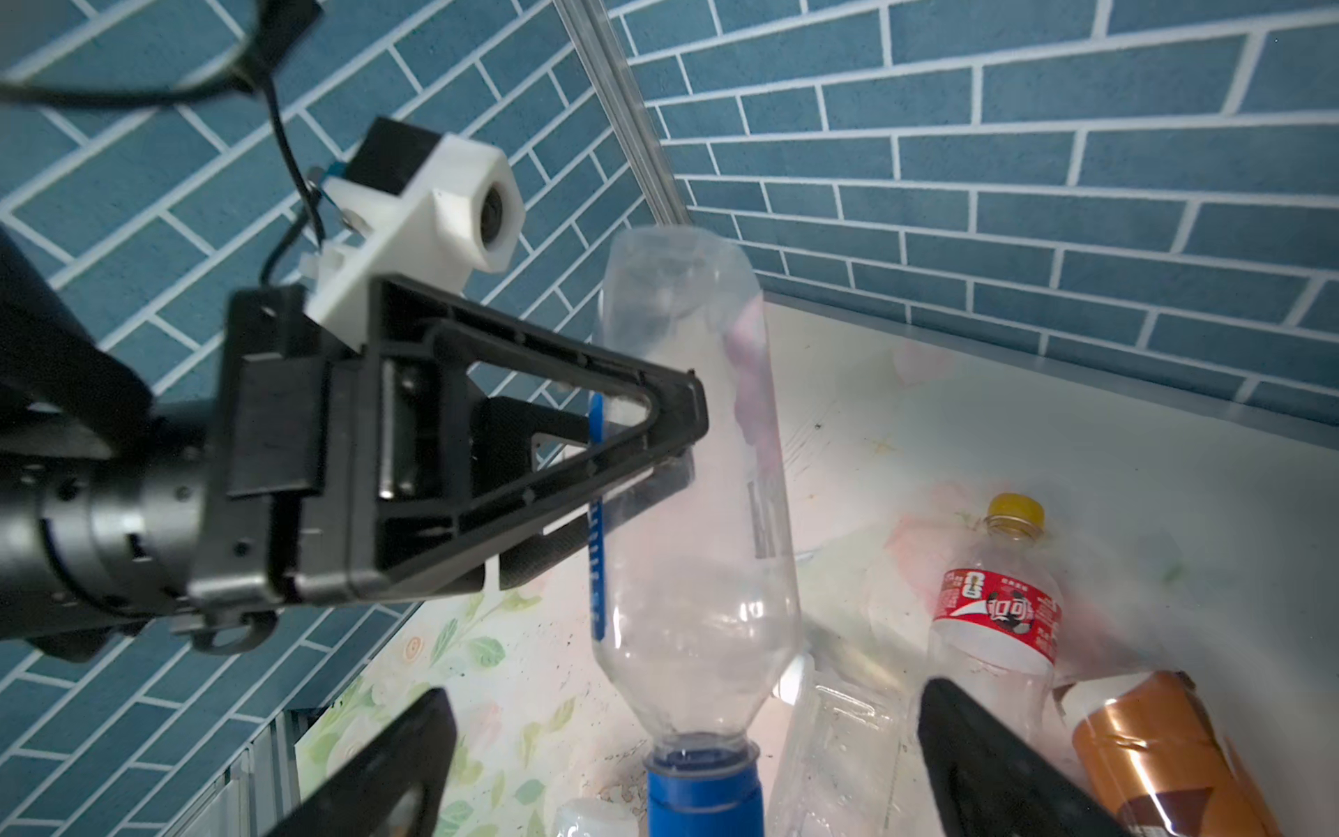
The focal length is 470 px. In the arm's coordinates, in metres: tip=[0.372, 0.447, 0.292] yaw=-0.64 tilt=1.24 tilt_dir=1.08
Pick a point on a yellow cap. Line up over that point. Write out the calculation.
Yellow cap: at (1015, 507)
Spot straight below the gripper: (732, 745)
Offset right in the image ≈ 0.141 m
Offset up in the image ≈ 0.147 m
Image right, in the arm's axes = (cos(yaw), sin(yaw)) = (cos(-0.64), sin(-0.64)) = (0.802, -0.597)
Image up, in the arm's axes = (-sin(yaw), cos(yaw)) = (0.597, 0.802)
Move = offset right × image right + offset up × image up = 0.141 × (0.802, -0.597) + 0.147 × (0.597, 0.802) = (0.201, 0.034) m
New position = tip + move = (0.372, 0.447) + (0.201, 0.034) = (0.573, 0.481) m
Length of the move = √(0.201² + 0.034²) = 0.204 m
Lined up before the move (within 0.02 m)? 0.204 ≥ 0.02, so no
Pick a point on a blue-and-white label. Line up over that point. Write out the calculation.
Blue-and-white label: at (593, 545)
Spot straight below the gripper: (732, 745)
Offset right in the image ≈ -0.022 m
Offset up in the image ≈ 0.037 m
Image right, in the arm's axes = (cos(yaw), sin(yaw)) = (cos(-0.64), sin(-0.64)) = (0.802, -0.597)
Image up, in the arm's axes = (-sin(yaw), cos(yaw)) = (0.597, 0.802)
Move = offset right × image right + offset up × image up = -0.022 × (0.802, -0.597) + 0.037 × (0.597, 0.802) = (0.004, 0.043) m
New position = tip + move = (0.372, 0.447) + (0.004, 0.043) = (0.376, 0.490) m
Length of the move = √(0.004² + 0.043²) = 0.043 m
Lined up before the move (within 0.02 m)? 0.043 ≥ 0.02, so no
